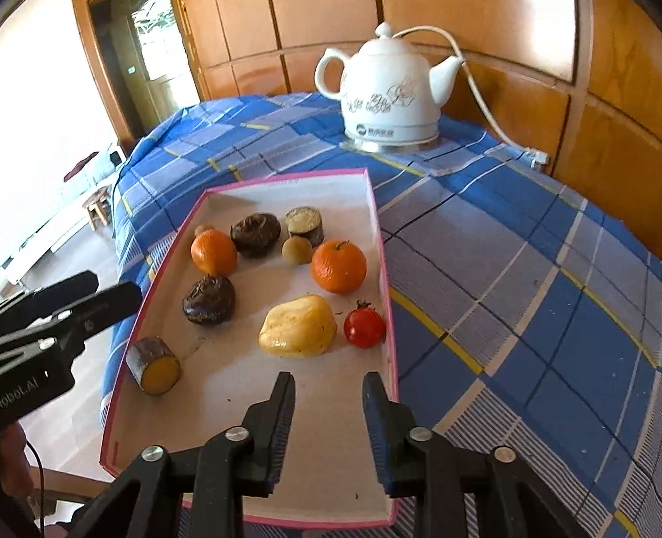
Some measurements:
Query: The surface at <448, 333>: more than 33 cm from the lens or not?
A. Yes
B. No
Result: B
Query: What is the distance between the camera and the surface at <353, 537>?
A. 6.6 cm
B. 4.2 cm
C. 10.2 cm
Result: C
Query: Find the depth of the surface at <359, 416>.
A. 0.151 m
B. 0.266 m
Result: A
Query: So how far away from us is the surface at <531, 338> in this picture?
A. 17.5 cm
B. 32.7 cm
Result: A
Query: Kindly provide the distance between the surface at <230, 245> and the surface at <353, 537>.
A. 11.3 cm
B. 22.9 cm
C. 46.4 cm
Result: B
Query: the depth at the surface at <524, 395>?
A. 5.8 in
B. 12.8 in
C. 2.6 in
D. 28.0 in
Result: A
